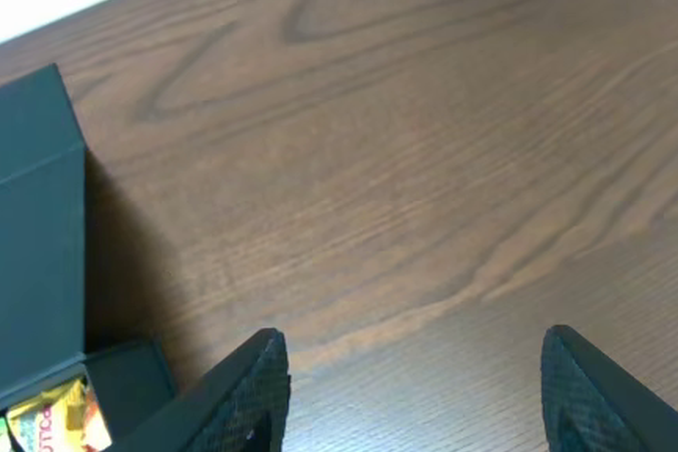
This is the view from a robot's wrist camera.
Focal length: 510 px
Input: How big a vertical shift, in the end effector's frame, aims the gripper at the yellow Le-mond packet?
Output: down 219 millimeters
Input: gripper has to go left to reach the yellow Le-mond packet?
Output: yep
Input: Estimate the distance from the camera to the yellow Le-mond packet.
Output: 344 millimeters
